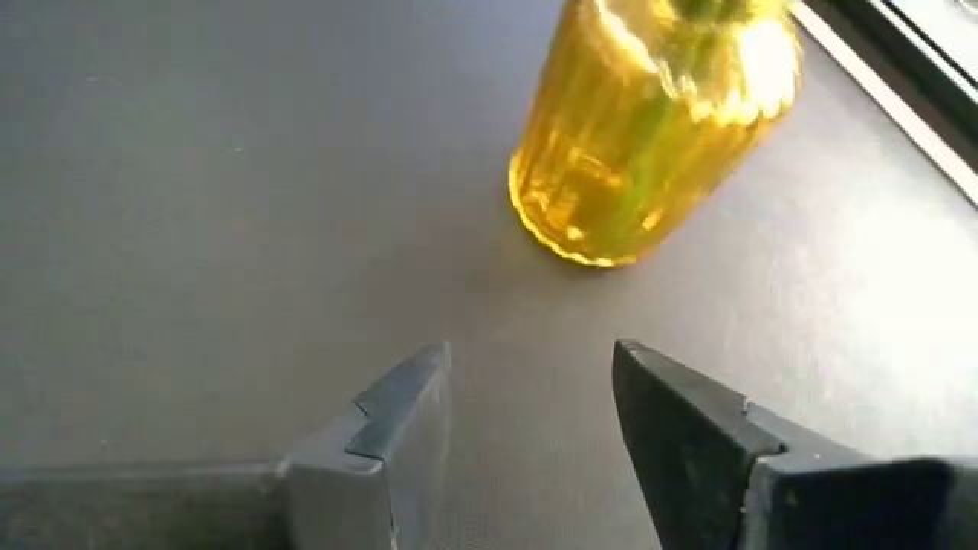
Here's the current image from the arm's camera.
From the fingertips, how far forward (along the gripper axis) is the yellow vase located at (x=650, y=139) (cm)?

2.6 centimetres

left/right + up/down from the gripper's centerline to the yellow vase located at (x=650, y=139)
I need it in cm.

right: 2.5 centimetres, up: 4.5 centimetres

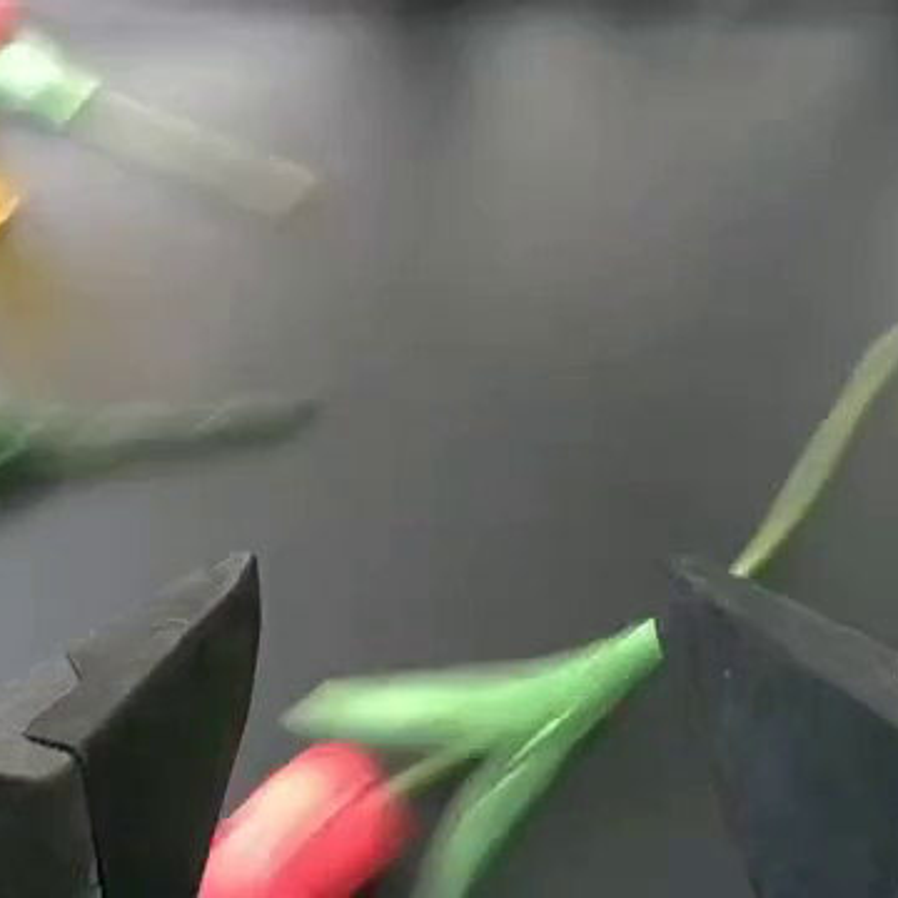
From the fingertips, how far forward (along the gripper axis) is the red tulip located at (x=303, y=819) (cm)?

5.5 centimetres

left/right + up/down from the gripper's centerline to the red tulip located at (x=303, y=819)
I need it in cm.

left: 3.2 centimetres, down: 9.2 centimetres

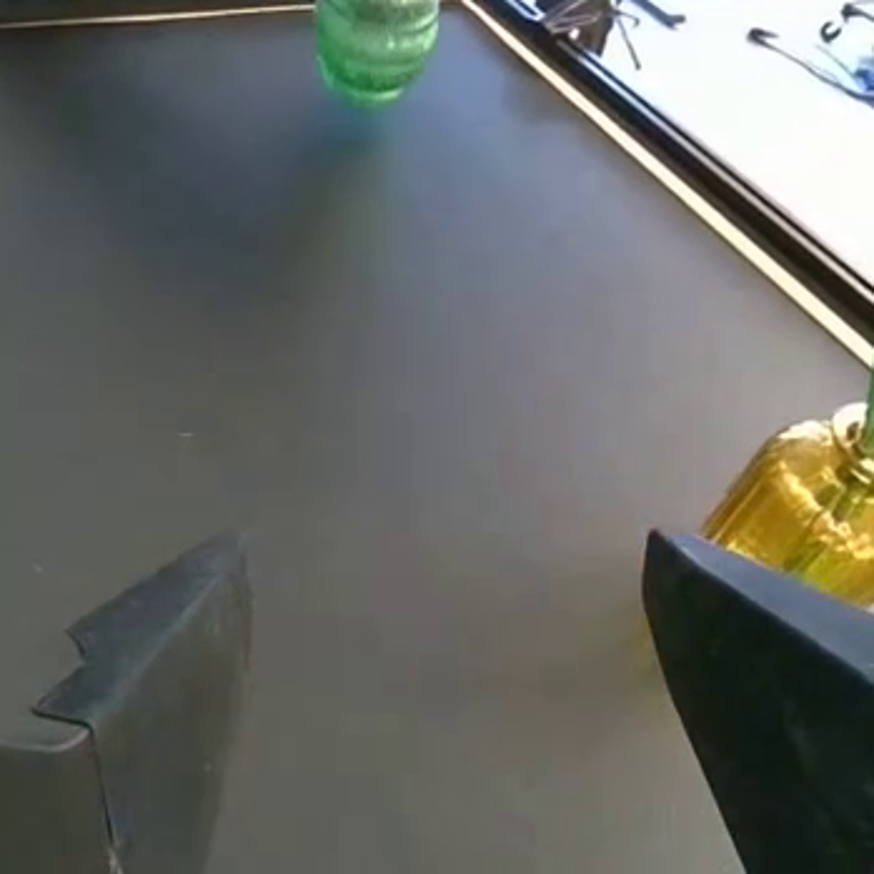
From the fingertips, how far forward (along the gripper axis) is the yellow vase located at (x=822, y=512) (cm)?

14.1 centimetres

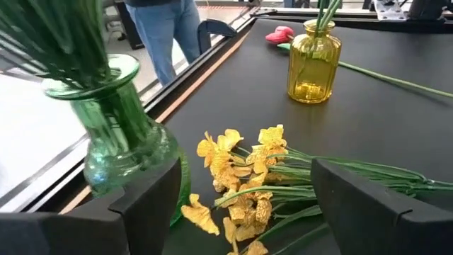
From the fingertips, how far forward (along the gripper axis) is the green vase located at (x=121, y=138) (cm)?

3.4 centimetres

